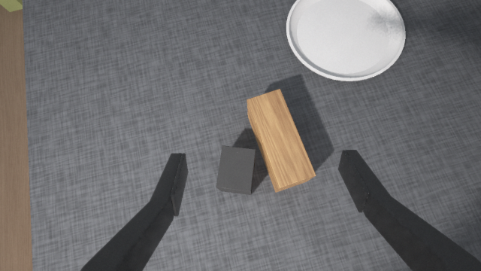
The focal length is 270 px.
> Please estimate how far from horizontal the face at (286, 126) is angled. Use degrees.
0
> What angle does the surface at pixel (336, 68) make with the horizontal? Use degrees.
0
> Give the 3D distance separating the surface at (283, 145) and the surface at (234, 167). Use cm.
7
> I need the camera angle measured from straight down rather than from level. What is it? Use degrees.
17
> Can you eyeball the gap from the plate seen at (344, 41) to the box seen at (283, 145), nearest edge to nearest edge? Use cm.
9
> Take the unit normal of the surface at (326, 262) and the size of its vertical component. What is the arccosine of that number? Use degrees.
0
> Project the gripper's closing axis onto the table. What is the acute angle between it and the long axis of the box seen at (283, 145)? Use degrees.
73
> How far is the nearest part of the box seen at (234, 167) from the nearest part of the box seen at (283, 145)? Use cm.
1
